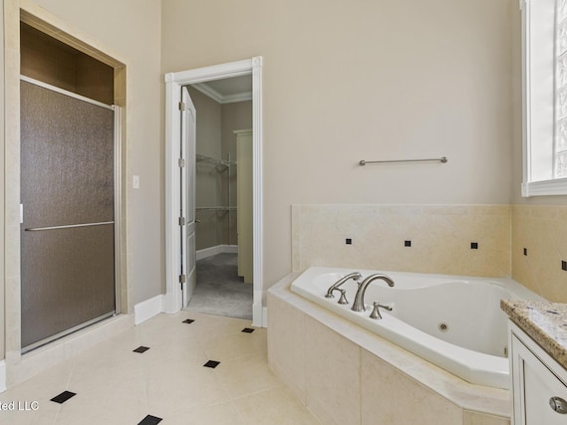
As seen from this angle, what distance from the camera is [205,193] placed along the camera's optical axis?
5745 mm

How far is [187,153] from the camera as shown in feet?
10.1

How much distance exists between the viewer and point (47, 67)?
3.05 meters

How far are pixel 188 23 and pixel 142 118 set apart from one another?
1.02 meters

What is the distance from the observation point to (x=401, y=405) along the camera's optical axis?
42.8 inches

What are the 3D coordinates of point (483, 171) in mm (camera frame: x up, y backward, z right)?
(287, -2249, 1402)

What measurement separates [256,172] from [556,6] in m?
2.09

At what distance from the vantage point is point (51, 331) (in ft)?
6.72

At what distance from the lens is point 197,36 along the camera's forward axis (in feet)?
9.35

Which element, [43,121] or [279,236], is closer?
[43,121]

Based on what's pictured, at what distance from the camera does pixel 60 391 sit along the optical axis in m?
1.66

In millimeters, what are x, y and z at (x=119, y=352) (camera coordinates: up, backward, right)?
(-983, -2126, -1153)

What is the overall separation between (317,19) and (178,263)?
2.46 metres

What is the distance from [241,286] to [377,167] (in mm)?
2302

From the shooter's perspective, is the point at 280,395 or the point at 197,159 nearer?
the point at 280,395

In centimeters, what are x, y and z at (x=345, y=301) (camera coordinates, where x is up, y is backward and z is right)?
(-47, -166, 32)

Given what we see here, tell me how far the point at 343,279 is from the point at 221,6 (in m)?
2.59

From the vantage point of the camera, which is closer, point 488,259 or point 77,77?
point 488,259

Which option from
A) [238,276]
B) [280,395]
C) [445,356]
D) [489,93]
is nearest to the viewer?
[445,356]

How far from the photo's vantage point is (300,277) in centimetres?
220

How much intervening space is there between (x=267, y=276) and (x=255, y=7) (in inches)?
91.4

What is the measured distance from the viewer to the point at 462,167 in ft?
7.45

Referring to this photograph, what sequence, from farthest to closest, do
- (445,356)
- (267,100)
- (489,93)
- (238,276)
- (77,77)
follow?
(238,276), (77,77), (267,100), (489,93), (445,356)
